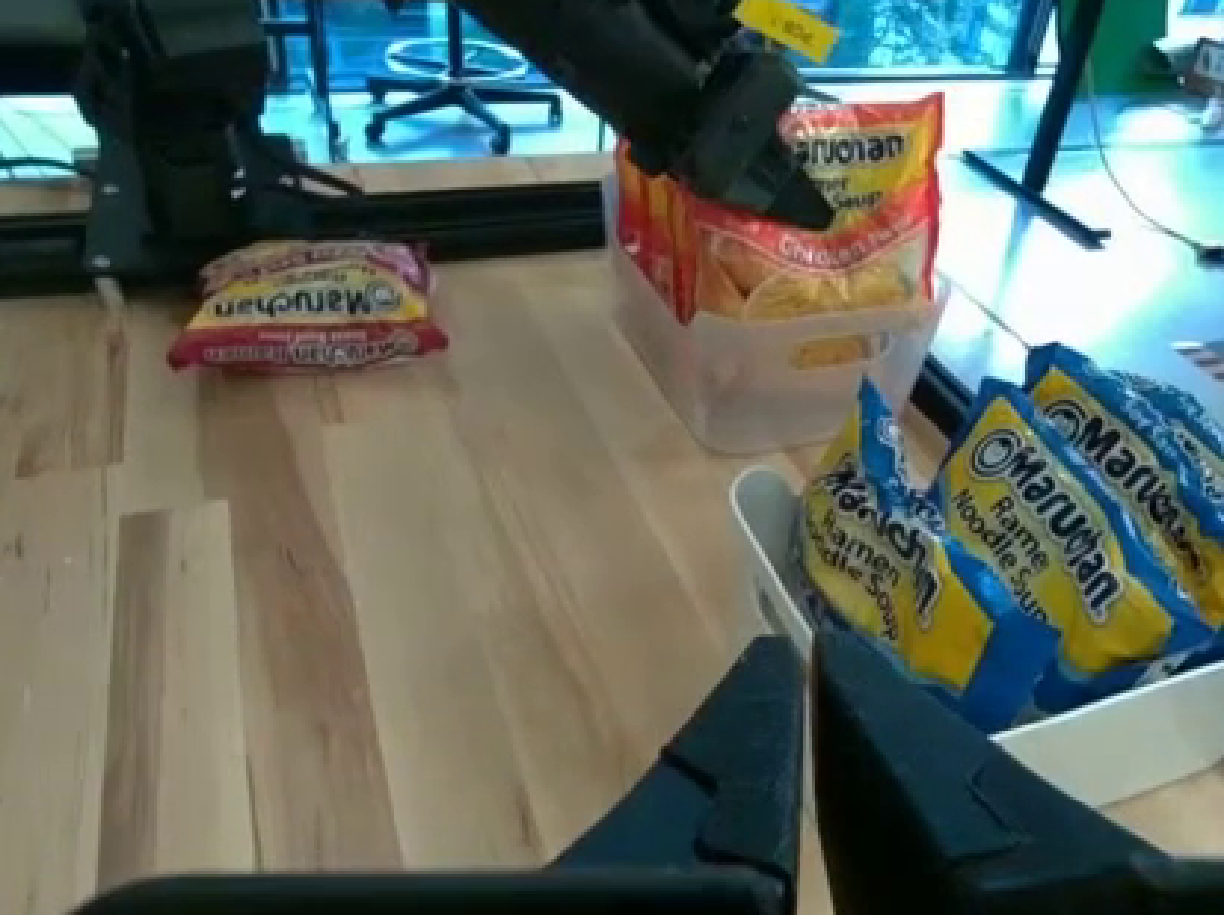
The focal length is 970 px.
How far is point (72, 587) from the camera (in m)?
0.385
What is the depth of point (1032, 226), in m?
3.085
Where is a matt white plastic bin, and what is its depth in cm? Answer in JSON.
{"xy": [1148, 738], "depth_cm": 32.0}
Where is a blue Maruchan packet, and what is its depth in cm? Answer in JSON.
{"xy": [896, 584], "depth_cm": 30.7}
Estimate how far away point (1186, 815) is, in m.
0.354
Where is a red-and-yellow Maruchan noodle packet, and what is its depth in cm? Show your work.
Position in the image: (318, 303)
Edge pixels: (203, 306), (428, 306)
Apparent size = 428 - 203 = 225 px
Real size ≈ 11.3 cm
Distance = focal length × real size / apparent size = 970 × 11.3 / 225 = 48.7 cm
